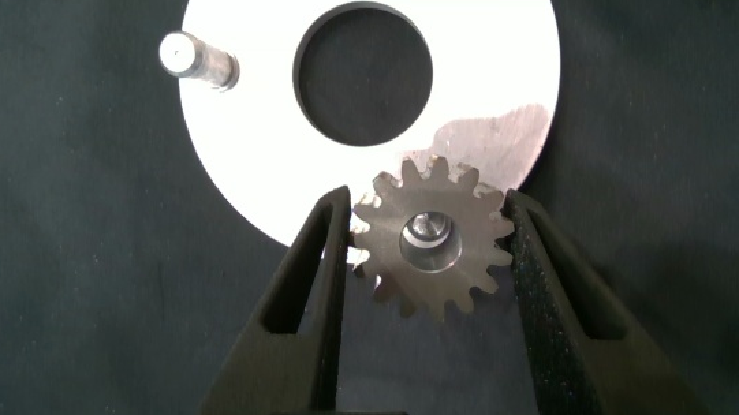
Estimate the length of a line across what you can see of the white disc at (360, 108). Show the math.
Physical span ≈ 13.3 cm
Edges: (183, 108), (553, 108)
Span in the image = 553 - 183 = 370 px
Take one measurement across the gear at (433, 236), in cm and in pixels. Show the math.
Physical span ≈ 4.0 cm
Edges: (433, 156), (433, 316)
Span in the image = 316 - 156 = 160 px
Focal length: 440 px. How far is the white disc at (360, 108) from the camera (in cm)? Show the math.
Distance = focal length · physical span / span in the image = 440 · 13.3 / 370 = 15.8 cm
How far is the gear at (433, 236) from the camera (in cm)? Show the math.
Distance = focal length · physical span / span in the image = 440 · 4.0 / 160 = 11.0 cm
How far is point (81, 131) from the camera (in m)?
0.18
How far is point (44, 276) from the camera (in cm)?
18.7
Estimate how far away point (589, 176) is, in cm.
16.3
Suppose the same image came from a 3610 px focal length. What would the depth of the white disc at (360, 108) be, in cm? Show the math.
Distance = focal length · physical span / span in the image = 3610 · 13.3 / 370 = 129.8 cm
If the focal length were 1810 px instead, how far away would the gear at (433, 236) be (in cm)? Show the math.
Distance = focal length · physical span / span in the image = 1810 · 4.0 / 160 = 45.2 cm
